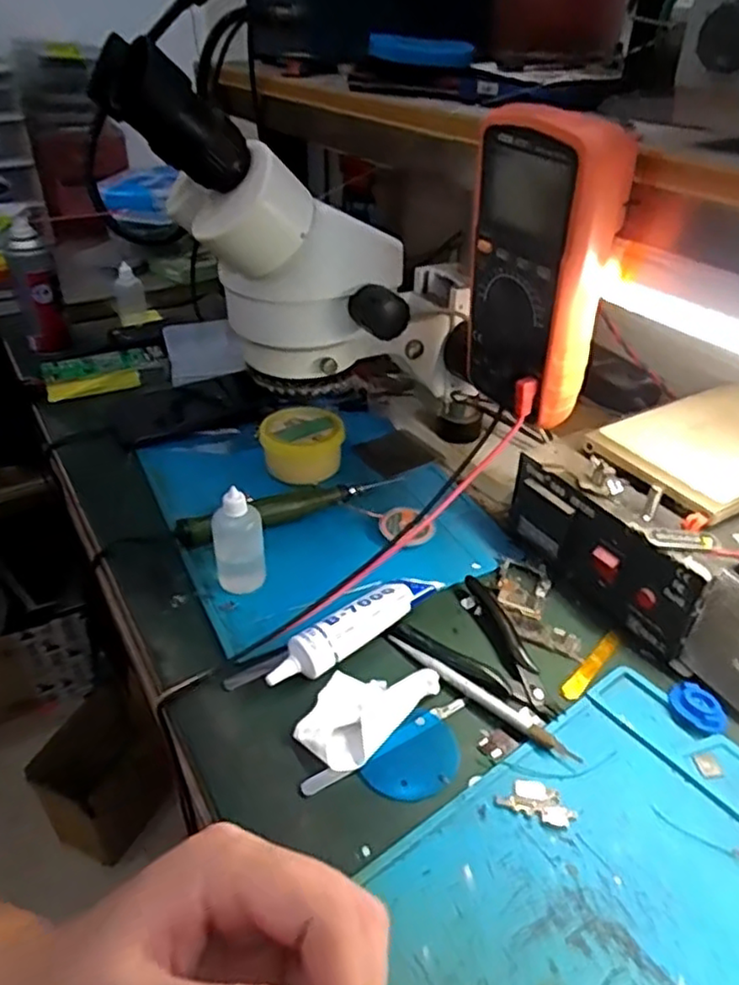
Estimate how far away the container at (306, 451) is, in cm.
63.3
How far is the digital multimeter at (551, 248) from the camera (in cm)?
42.0
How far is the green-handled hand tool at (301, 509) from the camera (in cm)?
57.3
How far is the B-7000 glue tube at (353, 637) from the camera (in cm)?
46.0
